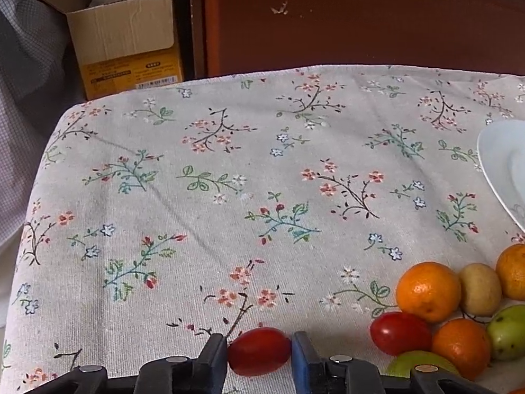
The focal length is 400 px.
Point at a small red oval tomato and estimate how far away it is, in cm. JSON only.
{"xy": [260, 350], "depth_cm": 14.6}
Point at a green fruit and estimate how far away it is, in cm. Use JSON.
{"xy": [515, 329], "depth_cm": 16.3}
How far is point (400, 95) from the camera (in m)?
0.32
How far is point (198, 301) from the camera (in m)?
0.20
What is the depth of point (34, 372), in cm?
15.9
